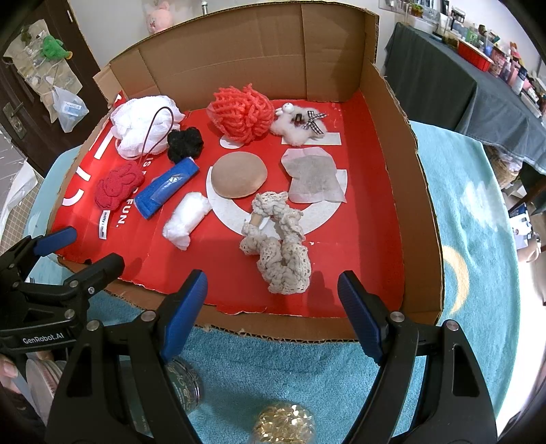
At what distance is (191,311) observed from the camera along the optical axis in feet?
0.281

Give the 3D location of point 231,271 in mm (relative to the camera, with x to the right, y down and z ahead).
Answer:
(-31, 42, 160)

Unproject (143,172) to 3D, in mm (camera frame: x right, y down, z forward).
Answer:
(-163, -58, 230)

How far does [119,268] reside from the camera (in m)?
0.120

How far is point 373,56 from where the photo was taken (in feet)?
0.492

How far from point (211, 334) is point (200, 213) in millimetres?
100

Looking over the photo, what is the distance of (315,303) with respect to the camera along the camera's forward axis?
0.464ft

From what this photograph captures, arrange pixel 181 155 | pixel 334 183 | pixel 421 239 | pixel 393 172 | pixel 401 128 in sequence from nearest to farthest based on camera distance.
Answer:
1. pixel 421 239
2. pixel 401 128
3. pixel 393 172
4. pixel 334 183
5. pixel 181 155

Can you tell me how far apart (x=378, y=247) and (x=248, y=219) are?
108mm

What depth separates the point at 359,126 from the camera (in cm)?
20.1

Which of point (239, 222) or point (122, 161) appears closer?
point (239, 222)

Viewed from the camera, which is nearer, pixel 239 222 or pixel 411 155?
pixel 411 155

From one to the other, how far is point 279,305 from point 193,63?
0.288 metres

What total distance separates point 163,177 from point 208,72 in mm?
153

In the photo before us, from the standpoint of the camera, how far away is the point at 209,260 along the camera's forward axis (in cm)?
16.6

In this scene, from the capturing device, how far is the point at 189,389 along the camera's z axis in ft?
0.380

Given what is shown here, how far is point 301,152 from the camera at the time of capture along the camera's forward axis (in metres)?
0.192
